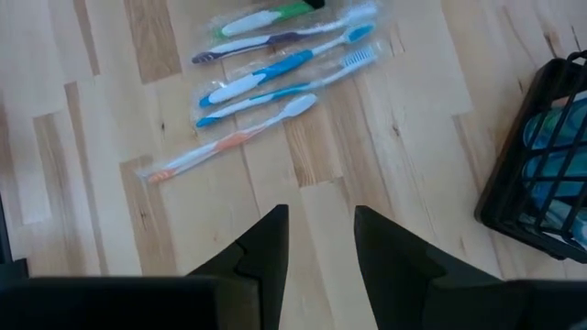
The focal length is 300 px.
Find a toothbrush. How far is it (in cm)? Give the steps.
Pixel: (359, 31)
Endpoints: (200, 104), (374, 25)
Apparent size = sqrt((374 - 200)**2 + (104 - 25)**2) = 191 px
Real size ~ 18.6 cm
Distance from the camera = focal length * real size / apparent size = 300 * 18.6 / 191 = 29.2 cm
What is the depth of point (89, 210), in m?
0.311
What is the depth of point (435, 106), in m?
0.278
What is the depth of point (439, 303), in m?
0.054
